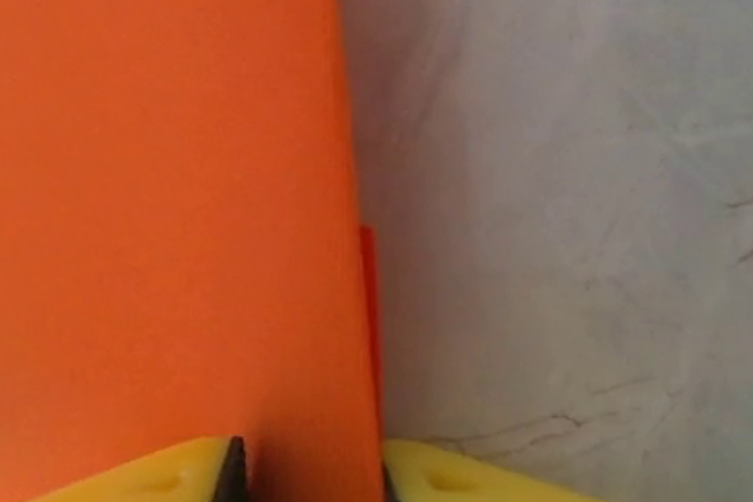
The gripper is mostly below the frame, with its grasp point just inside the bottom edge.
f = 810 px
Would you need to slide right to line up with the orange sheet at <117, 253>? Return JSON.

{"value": false}

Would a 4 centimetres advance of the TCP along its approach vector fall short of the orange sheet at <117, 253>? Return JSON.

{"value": false}

